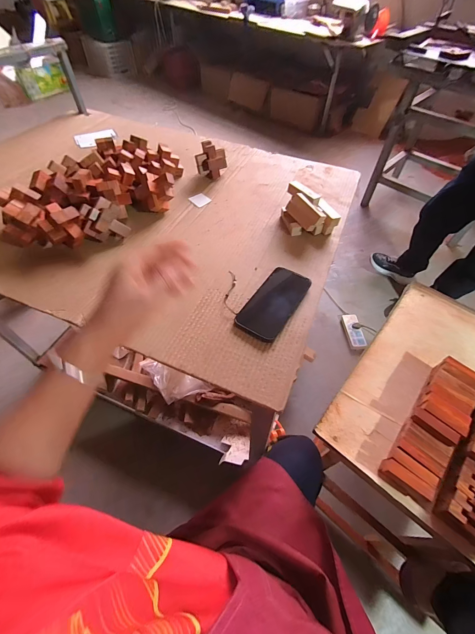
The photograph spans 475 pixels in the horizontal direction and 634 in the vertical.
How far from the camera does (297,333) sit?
0.48 m

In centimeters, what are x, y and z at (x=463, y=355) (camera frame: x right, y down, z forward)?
(57.4, 9.6, 71.0)

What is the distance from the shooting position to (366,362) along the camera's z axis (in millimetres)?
693

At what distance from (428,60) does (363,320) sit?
1271 millimetres

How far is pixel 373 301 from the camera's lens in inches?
59.77

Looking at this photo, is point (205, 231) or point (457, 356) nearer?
point (205, 231)

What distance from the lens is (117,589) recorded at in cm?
20.2

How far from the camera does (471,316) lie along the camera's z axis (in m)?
0.76

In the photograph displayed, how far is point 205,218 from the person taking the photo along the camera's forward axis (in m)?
0.66

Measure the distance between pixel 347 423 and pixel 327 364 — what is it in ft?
2.45

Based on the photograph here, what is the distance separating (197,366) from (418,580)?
0.71 m

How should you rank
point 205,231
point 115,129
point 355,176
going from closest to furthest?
point 205,231, point 355,176, point 115,129

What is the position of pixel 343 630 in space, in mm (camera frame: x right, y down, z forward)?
(141, 415, 386)

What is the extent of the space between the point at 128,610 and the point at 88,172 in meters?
0.73

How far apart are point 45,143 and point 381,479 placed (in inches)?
48.73

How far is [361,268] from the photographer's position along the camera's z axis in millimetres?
1686

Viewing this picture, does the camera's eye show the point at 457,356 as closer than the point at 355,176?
Yes

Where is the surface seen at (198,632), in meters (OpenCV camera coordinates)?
(-0.025, 0.205, 0.192)

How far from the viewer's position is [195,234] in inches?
24.61

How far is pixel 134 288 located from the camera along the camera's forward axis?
0.32 m

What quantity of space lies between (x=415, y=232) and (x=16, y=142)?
161.9 cm

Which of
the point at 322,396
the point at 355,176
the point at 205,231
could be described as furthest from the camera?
the point at 322,396

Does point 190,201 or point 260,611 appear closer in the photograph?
point 260,611
